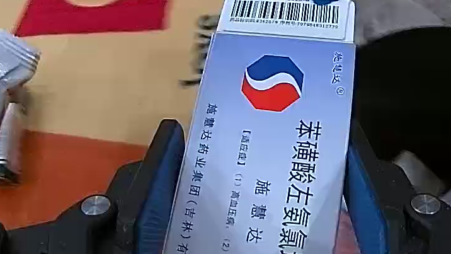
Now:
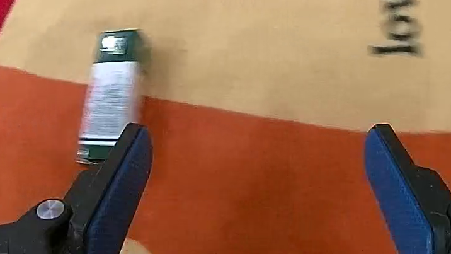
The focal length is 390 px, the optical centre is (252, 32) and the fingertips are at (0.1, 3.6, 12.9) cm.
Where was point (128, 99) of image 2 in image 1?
[11, 133]
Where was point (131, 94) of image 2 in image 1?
[13, 129]
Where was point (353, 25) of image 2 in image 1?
[168, 64]
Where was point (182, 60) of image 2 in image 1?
[50, 101]
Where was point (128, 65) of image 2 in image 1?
[9, 106]
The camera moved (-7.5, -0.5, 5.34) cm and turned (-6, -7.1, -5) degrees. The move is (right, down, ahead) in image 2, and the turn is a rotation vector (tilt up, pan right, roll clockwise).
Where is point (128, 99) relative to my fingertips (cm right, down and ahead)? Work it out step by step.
In image 1: (11, 133)
Lens distortion: too large to triangulate
Depth by eye ≈ 18.0 cm
Right of the camera ≈ -6.0 cm
Down from the camera ≈ 3.2 cm
Offset = (right, down, depth) − fingertips = (-6.0, 3.2, 18.0) − (0.1, 3.6, 12.9) = (-6.1, -0.4, 5.1) cm
Would the fingertips close on that exact spot? no
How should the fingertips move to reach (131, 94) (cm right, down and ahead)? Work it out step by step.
In image 1: (13, 129)
Lens distortion: too large to triangulate
Depth by eye ≈ 18.3 cm
Right of the camera ≈ -5.9 cm
Down from the camera ≈ 3.0 cm
Offset = (right, down, depth) − fingertips = (-5.9, 3.0, 18.3) − (0.1, 3.6, 12.9) = (-6.0, -0.6, 5.4) cm
Would the fingertips close on that exact spot? no
